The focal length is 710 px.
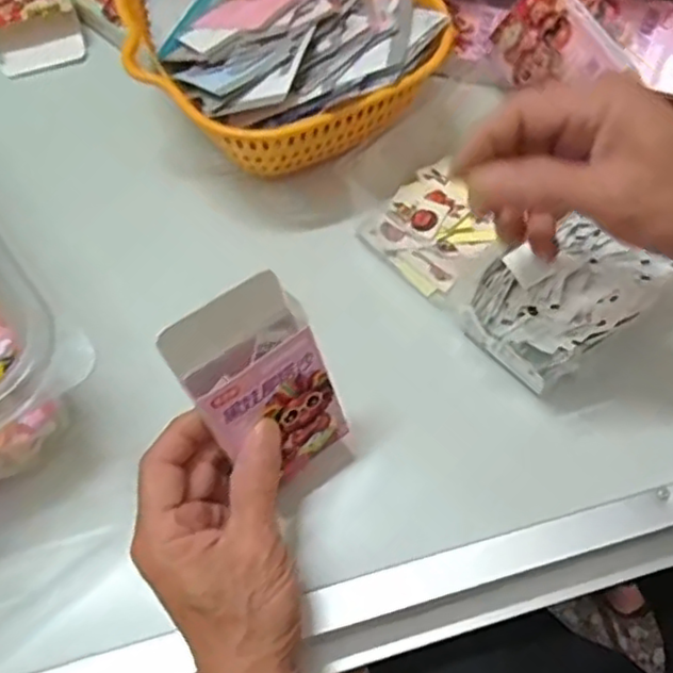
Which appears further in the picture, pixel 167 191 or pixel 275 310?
pixel 167 191

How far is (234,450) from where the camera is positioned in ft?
1.201

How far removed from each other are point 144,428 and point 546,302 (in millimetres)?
269

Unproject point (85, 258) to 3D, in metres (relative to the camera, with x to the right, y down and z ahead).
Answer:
(-0.170, -0.053, 0.508)

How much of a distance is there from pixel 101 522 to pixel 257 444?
0.143 m

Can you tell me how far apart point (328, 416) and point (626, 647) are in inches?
33.05

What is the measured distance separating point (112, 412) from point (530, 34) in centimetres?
39.5

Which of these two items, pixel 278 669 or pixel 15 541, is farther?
pixel 15 541

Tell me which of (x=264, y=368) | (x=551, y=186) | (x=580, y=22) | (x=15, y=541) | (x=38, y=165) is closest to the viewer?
(x=551, y=186)

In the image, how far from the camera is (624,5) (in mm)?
524

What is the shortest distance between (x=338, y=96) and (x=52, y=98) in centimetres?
25.2

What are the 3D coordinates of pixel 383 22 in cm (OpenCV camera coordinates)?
(3.3, -20.7, 48.4)

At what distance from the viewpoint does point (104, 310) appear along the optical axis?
0.492 meters

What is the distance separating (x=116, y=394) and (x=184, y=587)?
0.170 metres

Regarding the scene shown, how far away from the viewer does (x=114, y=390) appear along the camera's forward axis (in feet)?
1.549

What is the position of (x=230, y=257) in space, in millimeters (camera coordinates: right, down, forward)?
(-73, -55, 513)

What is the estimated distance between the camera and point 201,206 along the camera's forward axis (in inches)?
20.83

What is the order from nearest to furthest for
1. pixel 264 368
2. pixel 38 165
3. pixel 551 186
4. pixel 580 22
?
1. pixel 551 186
2. pixel 264 368
3. pixel 580 22
4. pixel 38 165

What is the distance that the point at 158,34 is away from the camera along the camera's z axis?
0.537 meters

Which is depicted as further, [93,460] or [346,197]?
[346,197]

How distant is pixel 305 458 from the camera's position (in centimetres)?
40.0

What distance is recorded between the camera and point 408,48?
1.549ft

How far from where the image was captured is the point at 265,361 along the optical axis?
1.148 ft
